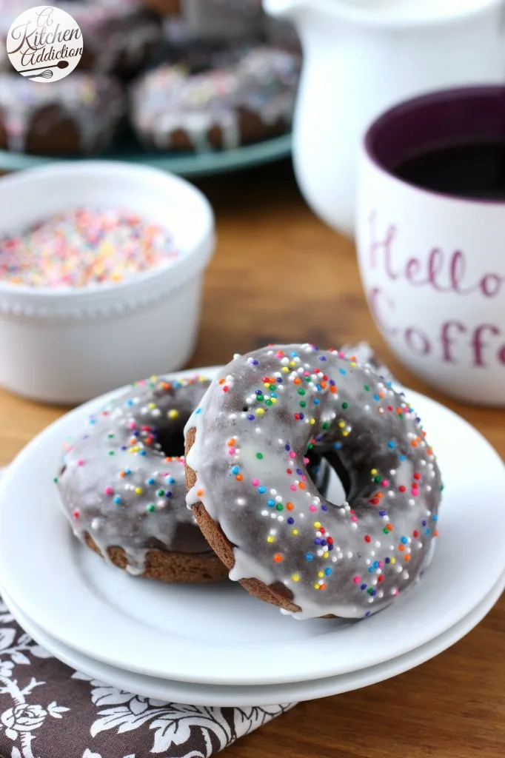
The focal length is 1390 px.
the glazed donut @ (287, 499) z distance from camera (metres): 0.388
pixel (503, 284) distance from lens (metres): 0.495
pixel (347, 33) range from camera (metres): 0.574
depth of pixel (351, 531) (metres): 0.399
